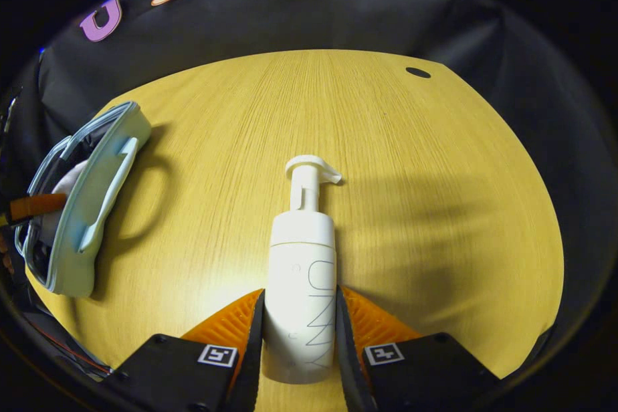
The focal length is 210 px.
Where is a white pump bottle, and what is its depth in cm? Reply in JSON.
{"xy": [301, 279], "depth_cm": 11.8}
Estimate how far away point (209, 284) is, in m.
0.148
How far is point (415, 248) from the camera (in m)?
0.147
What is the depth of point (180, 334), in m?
0.125
